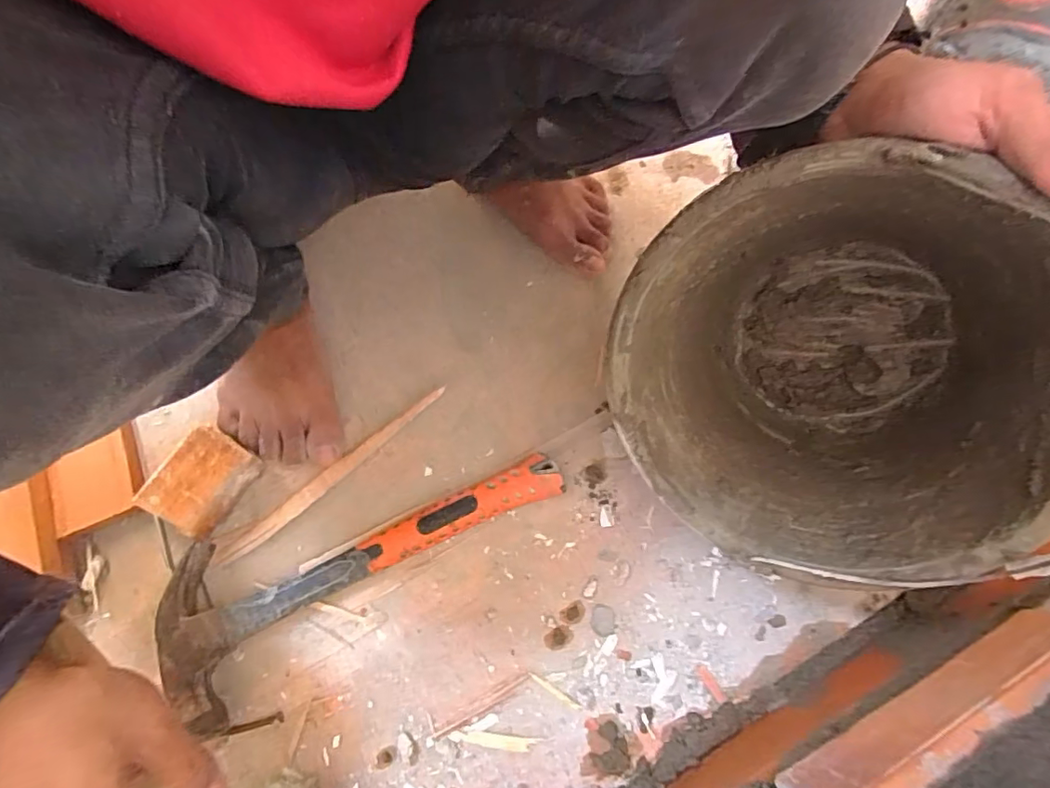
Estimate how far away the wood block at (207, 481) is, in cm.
41.8
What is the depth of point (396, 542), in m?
0.391
